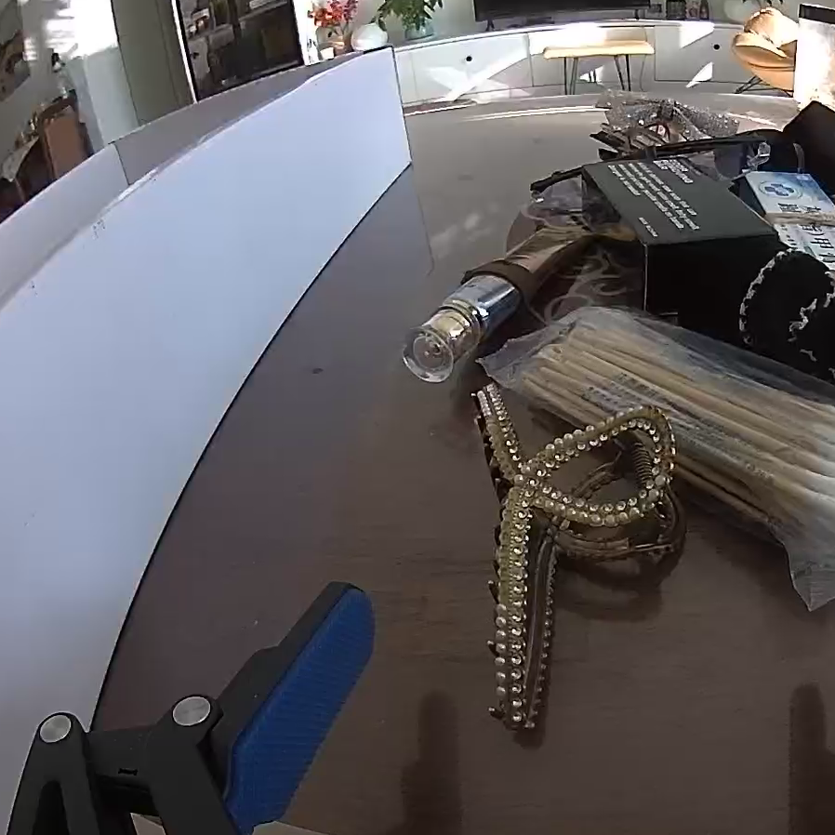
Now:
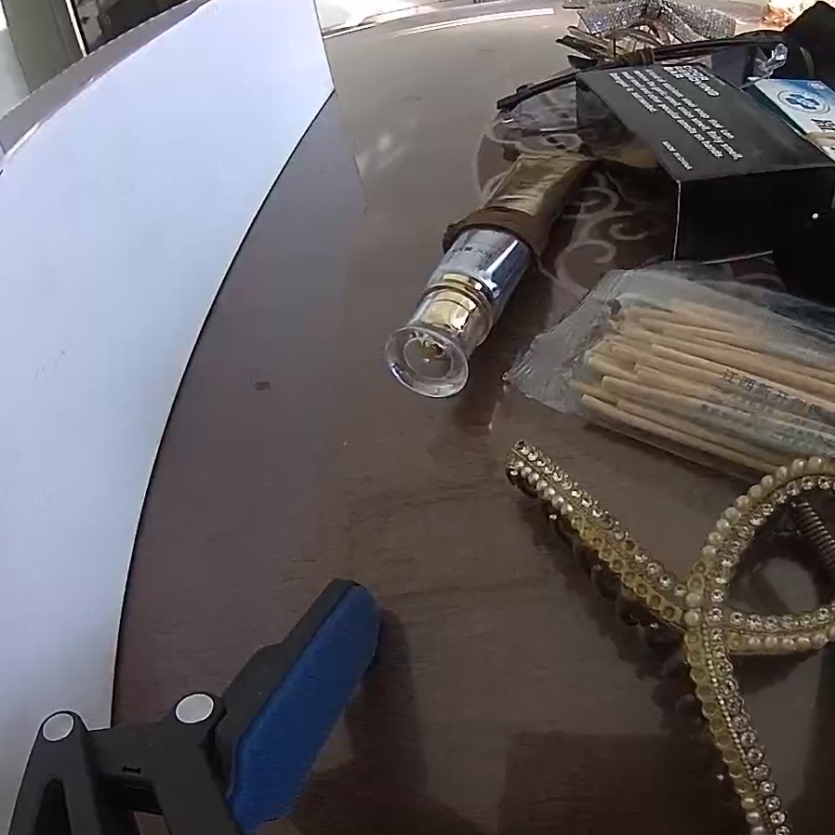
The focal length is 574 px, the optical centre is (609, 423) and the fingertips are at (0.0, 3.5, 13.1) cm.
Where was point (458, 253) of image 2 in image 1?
[464, 288]
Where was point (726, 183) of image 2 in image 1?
[679, 248]
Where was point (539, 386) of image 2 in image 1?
[501, 372]
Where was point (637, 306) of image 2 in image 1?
[582, 328]
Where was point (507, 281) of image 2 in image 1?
[498, 313]
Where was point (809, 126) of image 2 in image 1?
[772, 209]
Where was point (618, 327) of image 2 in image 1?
[565, 339]
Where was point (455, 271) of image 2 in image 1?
[459, 299]
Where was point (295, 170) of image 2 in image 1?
[366, 229]
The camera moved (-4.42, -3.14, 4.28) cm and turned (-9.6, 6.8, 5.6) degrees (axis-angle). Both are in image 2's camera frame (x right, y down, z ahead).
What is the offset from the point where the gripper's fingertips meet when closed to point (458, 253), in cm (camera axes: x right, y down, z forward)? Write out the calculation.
Same point in image 1: (464, 288)
Lens distortion: small
With the camera's turn undone = (464, 288) rotated by (9.6, -6.8, -5.6) degrees = (360, 194)
Shift in x = 360 − 458 = -98 px
Pixels from centre = 360 − 609 = -249 px
Depth = (focal length × move right − pixels from centre × move ahead) / shift = (574 × (-4.42) − (-249) × 4.28) / (-98) = (-2537.08 − (-1065.72)) / (-98) = -1471.36 / (-98) = 15.0 cm
Right of the camera ≈ -4.2 cm
Down from the camera ≈ -4.7 cm
Offset = (right, down, depth) − fingertips = (-4.2, -4.7, 15.0) − (0.0, 3.5, 13.1) = (-4.2, -8.2, 1.9) cm
Between the fingers? no
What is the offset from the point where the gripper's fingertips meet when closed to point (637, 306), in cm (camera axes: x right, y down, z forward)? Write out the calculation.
Same point in image 1: (582, 328)
Lens distortion: small
With the camera's turn undone = (582, 328) rotated by (9.6, -6.8, -5.6) degrees = (496, 230)
Shift in x = 496 − 637 = -141 px
Pixels from centre = 496 − 609 = -113 px
Depth = (focal length × move right − pixels from centre × move ahead) / shift = (574 × (-4.42) − (-113) × 4.28) / (-141) = (-2537.08 − (-483.64)) / (-141) = -2053.44 / (-141) = 14.6 cm
Right of the camera = (x − centre x) × depth / focal length = (637 − 609) × 14.6 / 574 = 0.7 cm
Down from the camera = (y − centre y) × depth / focal length = (306 − 423) × 14.6 / 574 = -3.0 cm
Offset = (right, down, depth) − fingertips = (0.7, -3.0, 14.6) − (0.0, 3.5, 13.1) = (0.7, -6.5, 1.5) cm
Between the fingers? no
